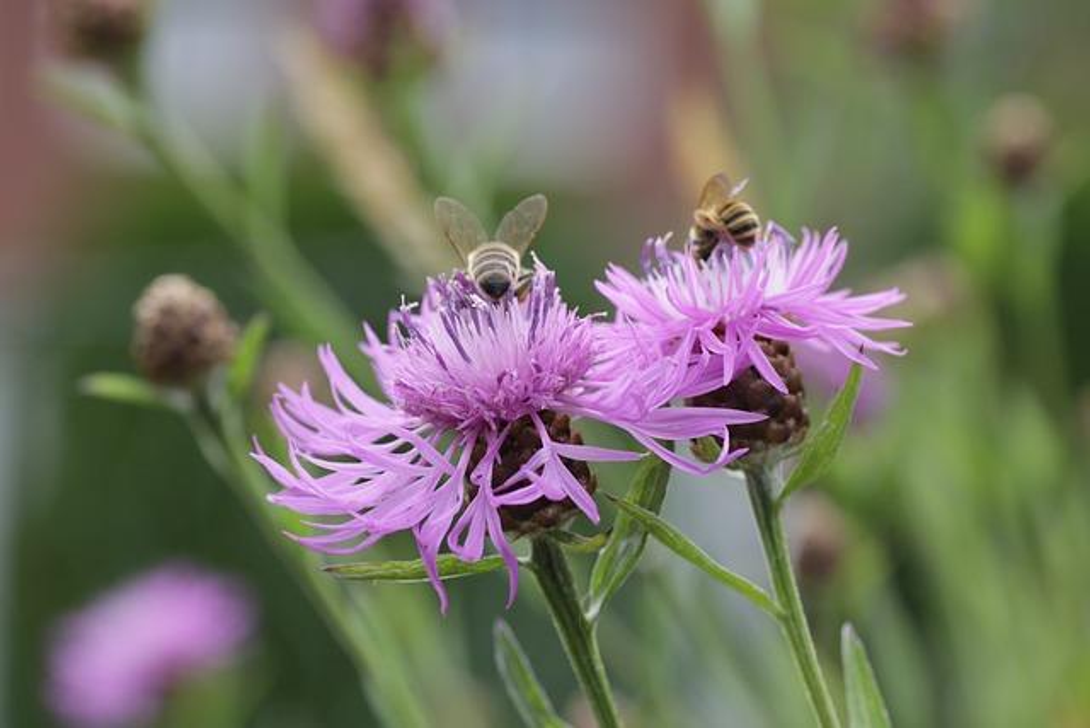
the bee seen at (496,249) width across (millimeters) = 12
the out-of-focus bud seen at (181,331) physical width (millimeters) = 14
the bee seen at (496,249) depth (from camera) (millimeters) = 302
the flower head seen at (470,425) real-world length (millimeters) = 48
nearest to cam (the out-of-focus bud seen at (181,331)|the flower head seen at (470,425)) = flower head
